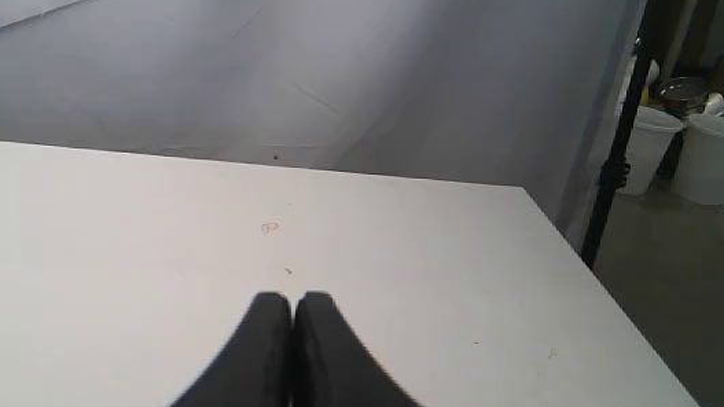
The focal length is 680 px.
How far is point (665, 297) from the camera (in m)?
1.930
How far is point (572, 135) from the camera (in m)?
1.027
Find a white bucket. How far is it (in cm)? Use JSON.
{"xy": [698, 180], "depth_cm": 260.4}
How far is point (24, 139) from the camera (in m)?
0.978
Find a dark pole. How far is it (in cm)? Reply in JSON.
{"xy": [612, 173], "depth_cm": 96.9}
